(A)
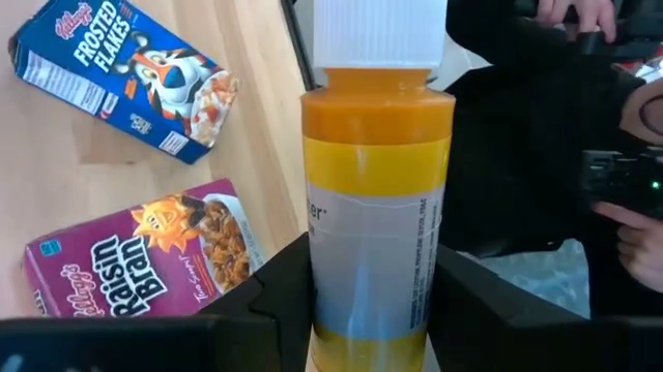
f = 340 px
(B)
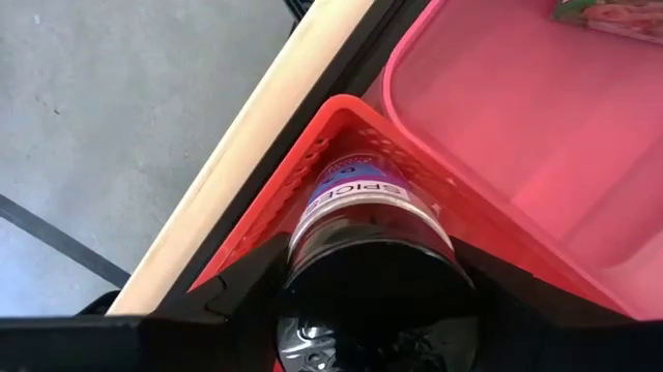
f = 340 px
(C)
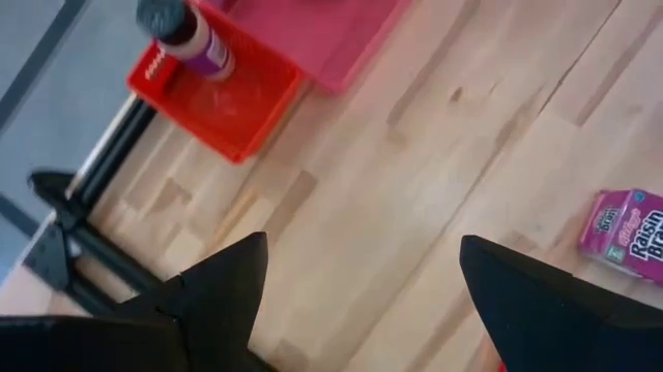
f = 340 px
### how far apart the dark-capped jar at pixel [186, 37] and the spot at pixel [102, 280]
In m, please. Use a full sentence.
Going straight from the dark-capped jar at pixel [186, 37] to the spot at pixel [102, 280] covers 0.304m.

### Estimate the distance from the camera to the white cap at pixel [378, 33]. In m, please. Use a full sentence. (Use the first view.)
The depth at the white cap at pixel [378, 33] is 0.061m.

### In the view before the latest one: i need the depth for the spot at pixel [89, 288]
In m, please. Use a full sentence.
In camera coordinates, the spot at pixel [89, 288] has a depth of 1.158m.

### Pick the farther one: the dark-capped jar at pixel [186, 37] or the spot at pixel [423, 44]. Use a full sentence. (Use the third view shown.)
Comparing the dark-capped jar at pixel [186, 37] with the spot at pixel [423, 44], the object at greater depth is the spot at pixel [423, 44].

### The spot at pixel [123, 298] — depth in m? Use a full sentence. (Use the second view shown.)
Measured from the camera, the spot at pixel [123, 298] is 0.197m away.

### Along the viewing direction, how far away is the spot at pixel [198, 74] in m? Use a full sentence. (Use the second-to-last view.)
From where the picture was taken, the spot at pixel [198, 74] is about 0.953m away.

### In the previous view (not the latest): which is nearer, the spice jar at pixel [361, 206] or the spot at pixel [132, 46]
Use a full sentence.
Of the spot at pixel [132, 46] and the spice jar at pixel [361, 206], the one nearer the lens is the spice jar at pixel [361, 206].

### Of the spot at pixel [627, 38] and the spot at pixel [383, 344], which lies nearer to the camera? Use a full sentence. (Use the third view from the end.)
For the spot at pixel [627, 38] versus the spot at pixel [383, 344], closer to the camera is the spot at pixel [383, 344].

